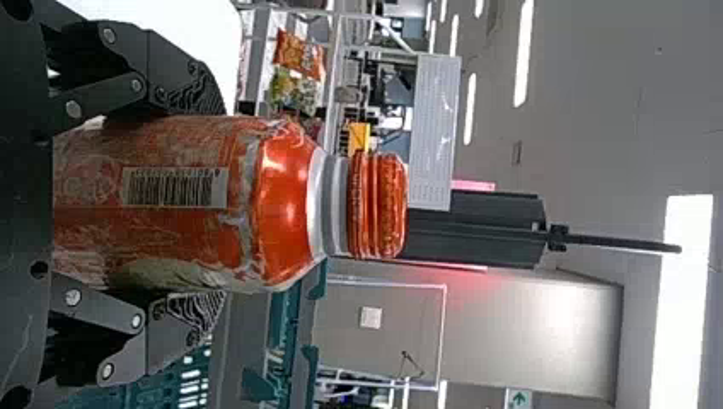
[request] Would you say the spot at pixel (635, 309) lies more than 0.89 meters from where the camera is?
[reply] Yes.
[request] At what distance from the camera does the spot at pixel (623, 346) appear?
[reply] 2.21 meters.
[request] In this image, which is closer: the spot at pixel (614, 234) or the spot at pixel (447, 125)?
[reply] The spot at pixel (447, 125).
[request] Which of the spot at pixel (381, 368) and the spot at pixel (444, 190) is at the front, depth-wise?
[reply] The spot at pixel (444, 190).
[request] what's the real distance the spot at pixel (444, 190) to the spot at pixel (447, 125)
[reply] 0.29 meters.
[request] Could you work out the distance between the spot at pixel (404, 368) and the spot at pixel (623, 346)?
[reply] 1.33 meters.
